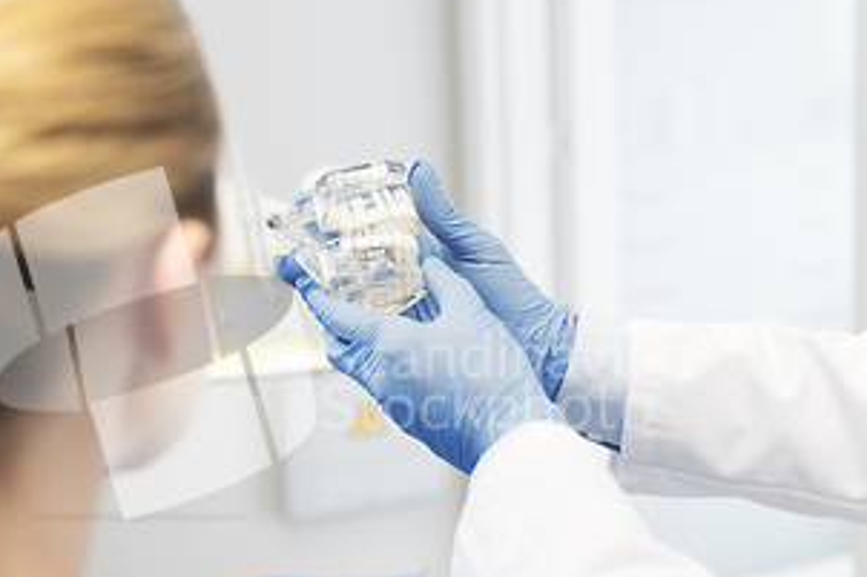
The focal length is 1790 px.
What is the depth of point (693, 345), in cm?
109.2
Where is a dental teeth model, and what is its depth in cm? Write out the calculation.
Location: (357, 236)
Endpoints: (314, 188), (417, 299)
Apparent size = √((417 − 314)² + (299 − 188)²) = 151 px
Physical size ≈ 8.1 cm
Distance from the camera = focal length × physical size / apparent size = 1790 × 8.1 / 151 = 96.0 cm
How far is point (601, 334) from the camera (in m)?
1.090
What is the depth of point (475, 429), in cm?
91.0
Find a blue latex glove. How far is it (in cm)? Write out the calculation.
Location: (434, 366)
Endpoints: (279, 271), (561, 420)
Apparent size = √((561 − 279)² + (420 − 271)²) = 319 px
Physical size ≈ 16.6 cm
Distance from the camera = focal length × physical size / apparent size = 1790 × 16.6 / 319 = 93.1 cm
